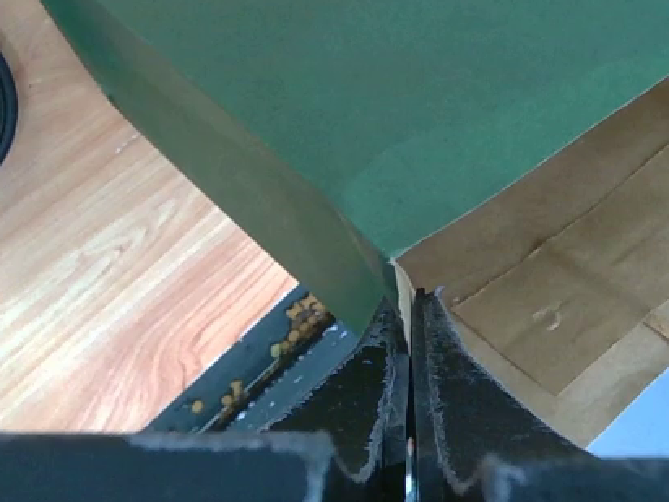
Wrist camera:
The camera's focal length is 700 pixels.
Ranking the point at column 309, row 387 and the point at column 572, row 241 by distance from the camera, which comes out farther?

point at column 309, row 387

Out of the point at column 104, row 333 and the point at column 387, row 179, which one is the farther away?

point at column 104, row 333

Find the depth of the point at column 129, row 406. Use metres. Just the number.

0.383

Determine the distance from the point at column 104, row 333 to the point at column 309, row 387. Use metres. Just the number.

0.119

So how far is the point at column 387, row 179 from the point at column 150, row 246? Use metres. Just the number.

0.271

